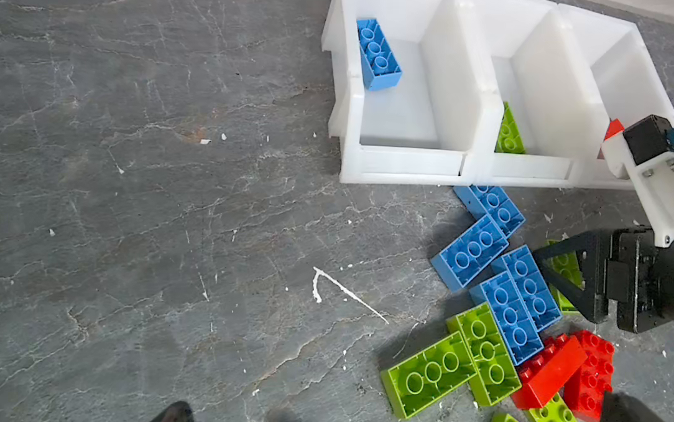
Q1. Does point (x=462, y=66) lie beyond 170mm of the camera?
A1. Yes.

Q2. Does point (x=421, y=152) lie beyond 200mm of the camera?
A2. Yes.

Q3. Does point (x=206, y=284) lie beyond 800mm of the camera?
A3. No.

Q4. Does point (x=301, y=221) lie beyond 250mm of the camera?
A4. Yes.

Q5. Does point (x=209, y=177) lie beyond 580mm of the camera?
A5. No.

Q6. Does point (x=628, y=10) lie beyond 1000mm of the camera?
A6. No.

